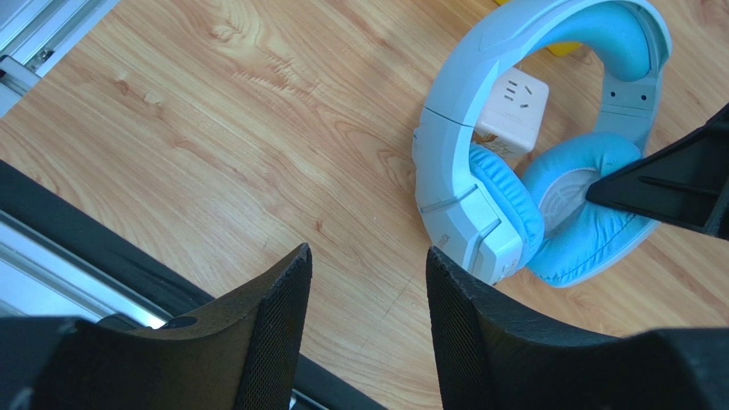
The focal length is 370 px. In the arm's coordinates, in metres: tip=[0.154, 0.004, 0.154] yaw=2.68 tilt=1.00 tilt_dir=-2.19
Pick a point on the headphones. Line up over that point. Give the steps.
Headphones: pixel (507, 224)
Spot straight below the gripper: (322, 250)
Offset right in the image ≈ 0.101 m
Offset up in the image ≈ 0.019 m
Image right, in the arm's axes = (cos(yaw), sin(yaw)) = (cos(2.68), sin(2.68)) = (-0.895, 0.445)
Image up, in the arm's axes = (-sin(yaw), cos(yaw)) = (-0.445, -0.895)
Move = offset right * image right + offset up * image up = 0.101 * (-0.895, 0.445) + 0.019 * (-0.445, -0.895) = (-0.099, 0.028) m
Target = tip + move = (0.154, 0.004) + (-0.099, 0.028) = (0.055, 0.032) m
Distance to move = sqrt((-0.099)^2 + 0.028^2) = 0.103 m
Lined up before moving (within 0.02 m)? 0.103 >= 0.02, so no
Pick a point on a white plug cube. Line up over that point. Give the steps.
White plug cube: pixel (507, 127)
Spot straight below the gripper: (322, 250)
Offset right in the image ≈ 0.129 m
Offset up in the image ≈ 0.095 m
Image right, in the arm's axes = (cos(yaw), sin(yaw)) = (cos(2.68), sin(2.68)) = (-0.895, 0.445)
Image up, in the arm's axes = (-sin(yaw), cos(yaw)) = (-0.445, -0.895)
Move = offset right * image right + offset up * image up = 0.129 * (-0.895, 0.445) + 0.095 * (-0.445, -0.895) = (-0.158, -0.028) m
Target = tip + move = (0.154, 0.004) + (-0.158, -0.028) = (-0.004, -0.024) m
Distance to move = sqrt((-0.158)^2 + (-0.028)^2) = 0.160 m
Lined up before moving (within 0.02 m)? 0.160 >= 0.02, so no
